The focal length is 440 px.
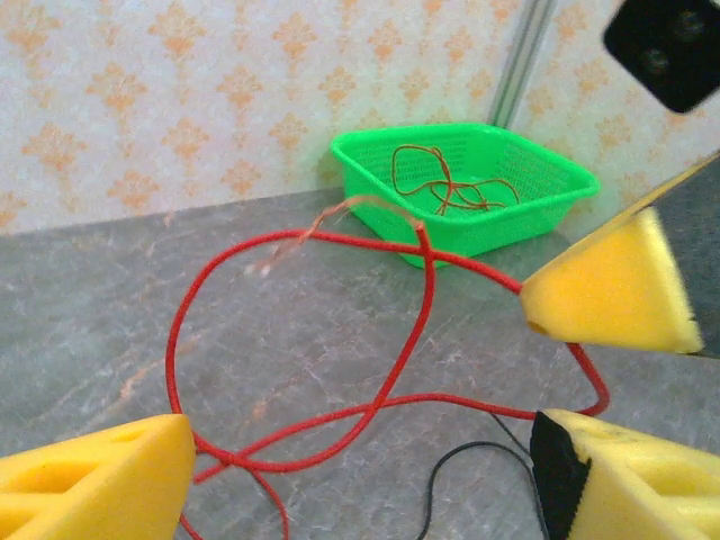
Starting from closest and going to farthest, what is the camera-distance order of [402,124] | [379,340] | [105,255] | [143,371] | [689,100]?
[689,100]
[143,371]
[379,340]
[105,255]
[402,124]

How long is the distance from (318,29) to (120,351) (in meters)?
0.452

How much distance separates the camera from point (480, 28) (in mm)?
702

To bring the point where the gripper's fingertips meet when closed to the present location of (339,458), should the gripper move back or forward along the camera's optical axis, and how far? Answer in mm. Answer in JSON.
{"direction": "forward", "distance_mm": 260}

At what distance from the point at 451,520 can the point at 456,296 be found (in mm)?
271

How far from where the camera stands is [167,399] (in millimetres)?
371

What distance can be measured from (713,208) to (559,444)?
0.065 meters

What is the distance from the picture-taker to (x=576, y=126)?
2.369ft

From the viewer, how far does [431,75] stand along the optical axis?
0.707 metres

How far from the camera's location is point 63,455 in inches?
2.89

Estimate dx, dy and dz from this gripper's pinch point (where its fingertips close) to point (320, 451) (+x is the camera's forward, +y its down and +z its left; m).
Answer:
(0.262, 0.111, 0.029)

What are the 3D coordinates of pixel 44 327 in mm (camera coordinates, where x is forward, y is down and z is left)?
(411, 53, 291)

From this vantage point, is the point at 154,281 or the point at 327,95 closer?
the point at 154,281

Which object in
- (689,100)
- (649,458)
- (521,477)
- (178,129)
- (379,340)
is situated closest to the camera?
(649,458)

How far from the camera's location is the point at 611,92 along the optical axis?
665mm

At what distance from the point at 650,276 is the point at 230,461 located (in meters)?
0.314

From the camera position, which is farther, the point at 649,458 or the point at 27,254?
the point at 27,254

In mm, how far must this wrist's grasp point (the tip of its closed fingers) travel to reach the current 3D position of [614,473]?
47

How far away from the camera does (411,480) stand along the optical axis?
1.138 feet

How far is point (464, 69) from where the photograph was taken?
2.402 feet

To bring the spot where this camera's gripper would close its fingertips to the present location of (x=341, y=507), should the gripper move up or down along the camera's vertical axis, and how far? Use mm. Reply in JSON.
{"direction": "down", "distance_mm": 139}

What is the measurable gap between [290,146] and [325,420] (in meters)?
0.415

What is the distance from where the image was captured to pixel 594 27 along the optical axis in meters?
0.663

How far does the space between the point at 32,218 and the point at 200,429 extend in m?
0.355

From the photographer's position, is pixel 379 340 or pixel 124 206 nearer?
pixel 379 340

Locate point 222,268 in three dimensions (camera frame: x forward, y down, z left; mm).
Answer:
(520, -3, 156)

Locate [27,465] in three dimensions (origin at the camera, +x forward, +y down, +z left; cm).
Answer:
(7.1, 3.1, 5.3)
